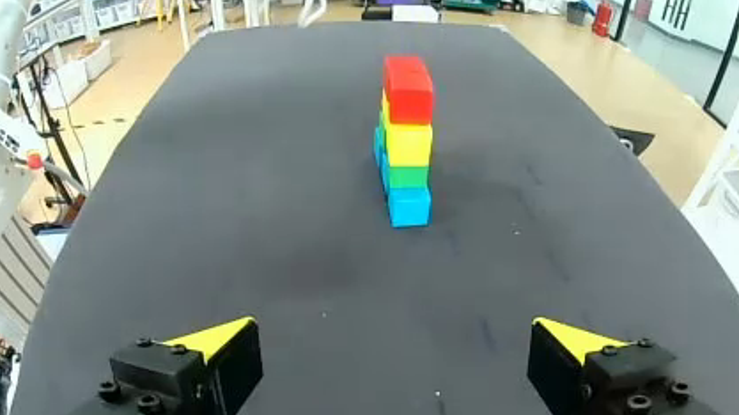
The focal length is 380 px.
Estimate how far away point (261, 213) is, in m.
0.316
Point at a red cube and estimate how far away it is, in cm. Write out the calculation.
Location: (410, 94)
Edge pixels: (385, 89), (433, 89)
Apparent size = 433 − 385 = 48 px
Real size ≈ 3.4 cm
Distance = focal length × real size ÷ apparent size = 380 × 3.4 ÷ 48 = 26.9 cm
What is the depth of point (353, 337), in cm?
23.7
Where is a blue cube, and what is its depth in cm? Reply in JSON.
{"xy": [410, 204], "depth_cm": 30.5}
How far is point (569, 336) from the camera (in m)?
0.088
